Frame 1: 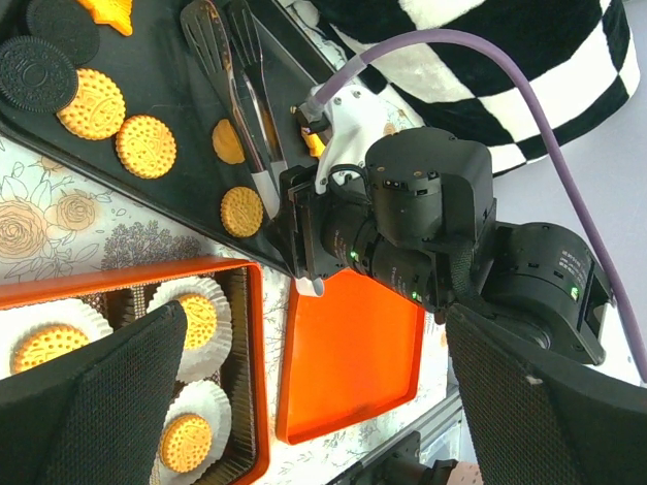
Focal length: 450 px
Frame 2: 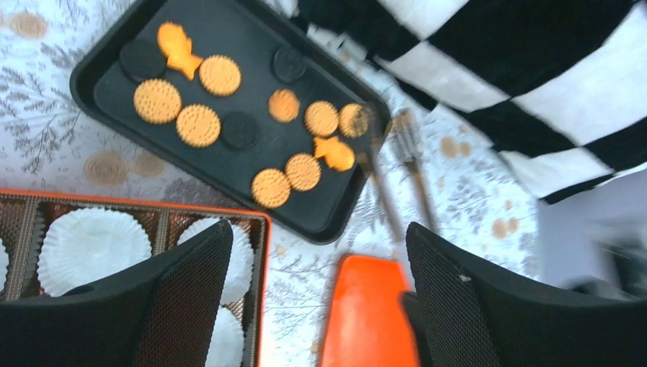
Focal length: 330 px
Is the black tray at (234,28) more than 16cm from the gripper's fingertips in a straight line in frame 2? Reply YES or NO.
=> YES
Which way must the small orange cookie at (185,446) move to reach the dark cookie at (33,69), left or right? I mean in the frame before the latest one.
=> left
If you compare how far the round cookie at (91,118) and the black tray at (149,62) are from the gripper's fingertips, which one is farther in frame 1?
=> black tray
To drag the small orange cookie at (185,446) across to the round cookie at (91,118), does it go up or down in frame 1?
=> up
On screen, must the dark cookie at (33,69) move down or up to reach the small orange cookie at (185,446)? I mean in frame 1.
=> down
